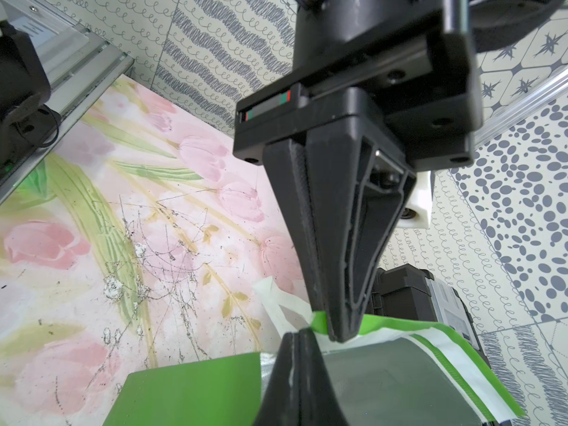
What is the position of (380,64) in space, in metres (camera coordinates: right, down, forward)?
(0.031, -0.044, 0.074)

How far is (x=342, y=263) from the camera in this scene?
87mm

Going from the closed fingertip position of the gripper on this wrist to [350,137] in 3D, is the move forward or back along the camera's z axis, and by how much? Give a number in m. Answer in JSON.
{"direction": "back", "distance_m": 0.023}

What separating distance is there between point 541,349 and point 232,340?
0.52m

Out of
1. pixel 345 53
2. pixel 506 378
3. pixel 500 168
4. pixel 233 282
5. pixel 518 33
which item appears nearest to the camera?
pixel 345 53

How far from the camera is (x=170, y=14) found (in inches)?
16.59

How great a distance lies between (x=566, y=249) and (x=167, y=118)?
769 mm

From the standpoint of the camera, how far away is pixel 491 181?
0.54 metres

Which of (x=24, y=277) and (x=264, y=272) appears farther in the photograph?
(x=264, y=272)

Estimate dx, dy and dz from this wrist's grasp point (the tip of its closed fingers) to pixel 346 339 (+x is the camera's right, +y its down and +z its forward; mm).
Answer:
(20, 0, 1)

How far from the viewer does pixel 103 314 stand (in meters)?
0.28

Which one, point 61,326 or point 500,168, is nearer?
point 61,326

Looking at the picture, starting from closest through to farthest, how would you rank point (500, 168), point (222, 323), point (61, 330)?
point (61, 330) < point (222, 323) < point (500, 168)

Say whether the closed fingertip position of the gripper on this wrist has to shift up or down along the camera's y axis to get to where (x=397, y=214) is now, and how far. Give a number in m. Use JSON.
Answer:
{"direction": "up", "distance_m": 0.048}

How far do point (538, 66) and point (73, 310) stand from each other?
2.892ft

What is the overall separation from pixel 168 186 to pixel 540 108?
0.80m

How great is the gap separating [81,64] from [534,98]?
902mm

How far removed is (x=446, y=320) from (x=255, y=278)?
1.024 feet

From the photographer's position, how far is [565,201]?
0.42 meters

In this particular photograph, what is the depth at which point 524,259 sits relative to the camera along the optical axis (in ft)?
1.46

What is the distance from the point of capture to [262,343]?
1.210 feet

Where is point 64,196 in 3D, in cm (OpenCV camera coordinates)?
(-26.8, -2.0, 30.7)

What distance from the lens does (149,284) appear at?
0.32m

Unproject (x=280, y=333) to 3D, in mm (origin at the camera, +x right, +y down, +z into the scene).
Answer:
(-4, 176, 379)

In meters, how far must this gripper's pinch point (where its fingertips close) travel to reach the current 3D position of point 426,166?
0.09

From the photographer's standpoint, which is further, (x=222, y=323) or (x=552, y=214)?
(x=552, y=214)

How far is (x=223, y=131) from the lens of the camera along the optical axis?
595 millimetres
